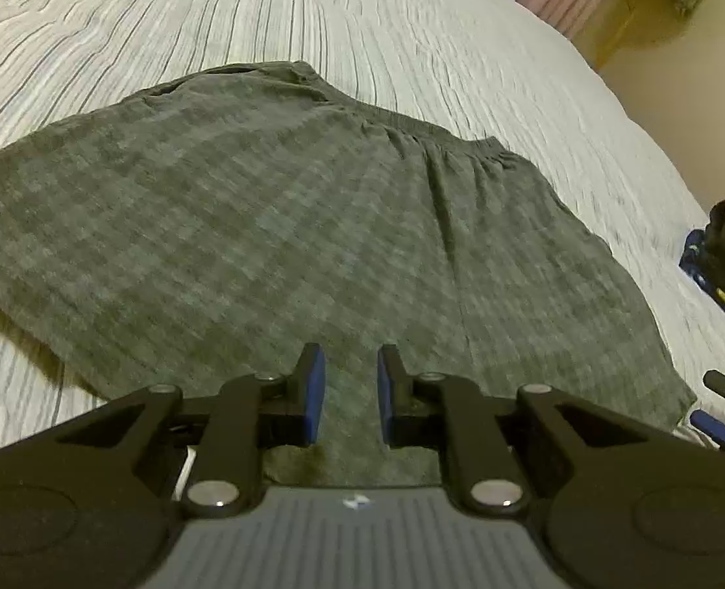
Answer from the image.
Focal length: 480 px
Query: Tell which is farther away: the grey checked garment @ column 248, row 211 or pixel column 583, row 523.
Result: the grey checked garment @ column 248, row 211
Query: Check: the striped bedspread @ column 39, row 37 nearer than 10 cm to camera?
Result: no
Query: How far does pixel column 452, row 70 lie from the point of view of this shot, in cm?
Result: 62.1 cm
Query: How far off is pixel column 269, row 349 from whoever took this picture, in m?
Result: 0.206 m
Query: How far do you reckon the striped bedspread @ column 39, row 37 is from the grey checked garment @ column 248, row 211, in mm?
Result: 223 mm
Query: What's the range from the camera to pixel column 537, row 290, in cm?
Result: 36.2 cm
